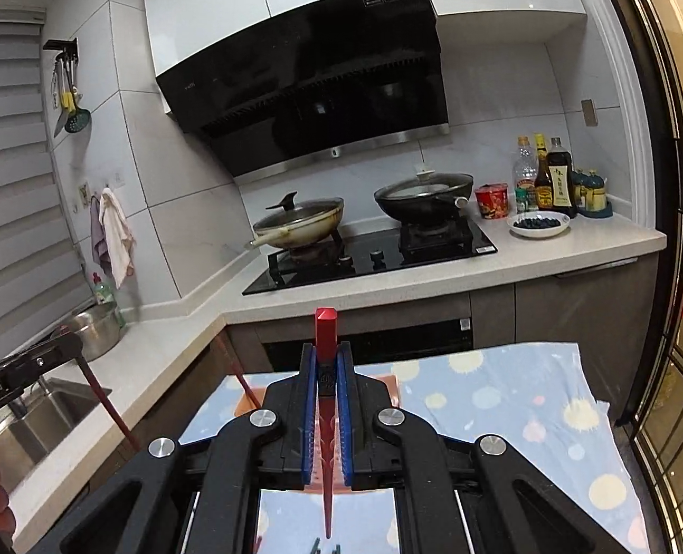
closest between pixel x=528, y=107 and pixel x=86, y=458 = Pixel x=86, y=458
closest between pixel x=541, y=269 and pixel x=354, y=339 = Pixel x=541, y=269
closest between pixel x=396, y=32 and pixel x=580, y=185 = Pixel x=396, y=32
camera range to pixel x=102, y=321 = 79.4 centimetres
